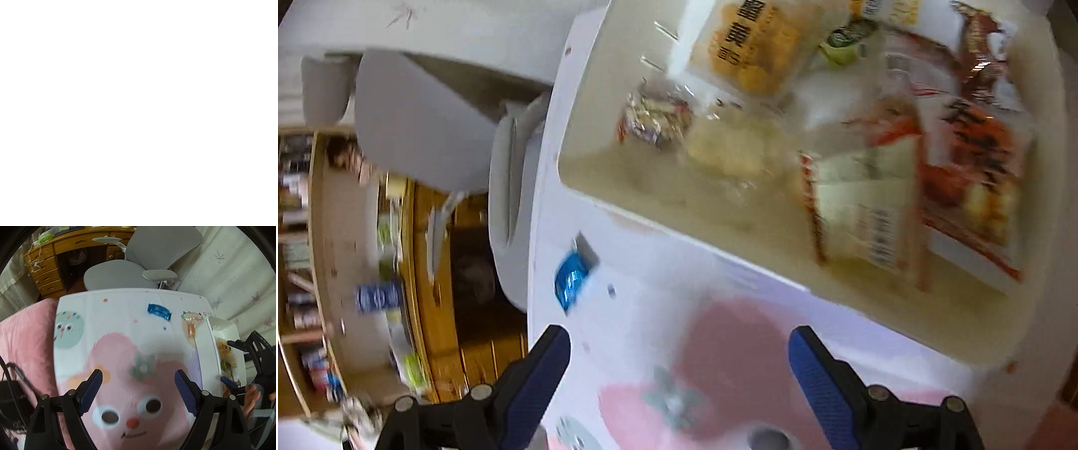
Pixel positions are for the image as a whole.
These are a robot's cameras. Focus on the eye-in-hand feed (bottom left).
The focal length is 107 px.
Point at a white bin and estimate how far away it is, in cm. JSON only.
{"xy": [206, 353], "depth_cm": 27.3}
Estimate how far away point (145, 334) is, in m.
0.29
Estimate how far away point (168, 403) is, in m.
0.25
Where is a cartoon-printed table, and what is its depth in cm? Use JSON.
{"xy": [120, 315], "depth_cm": 29.0}
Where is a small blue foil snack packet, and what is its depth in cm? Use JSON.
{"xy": [159, 311], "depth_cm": 30.5}
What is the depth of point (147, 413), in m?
0.23
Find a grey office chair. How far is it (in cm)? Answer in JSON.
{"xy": [138, 265], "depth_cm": 67.8}
